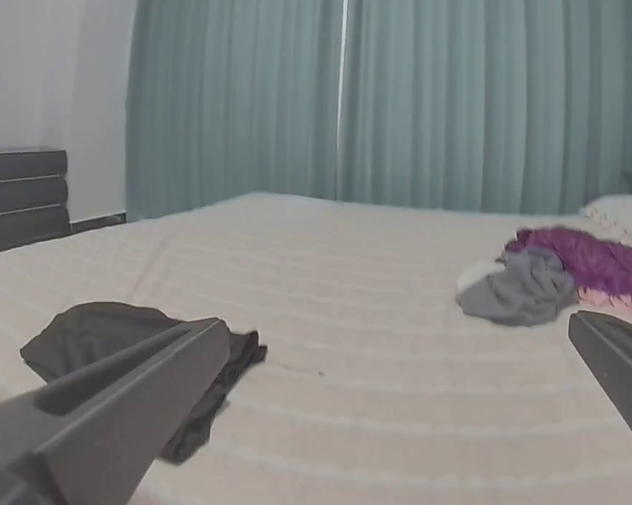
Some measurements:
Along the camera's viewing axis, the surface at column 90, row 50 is 83 inches out.
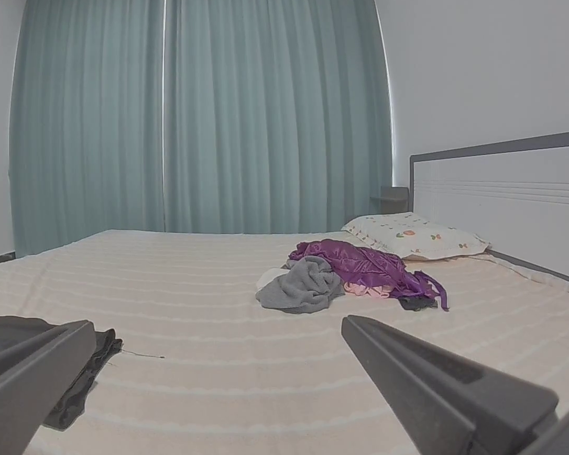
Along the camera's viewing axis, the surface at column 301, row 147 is 74 inches out.
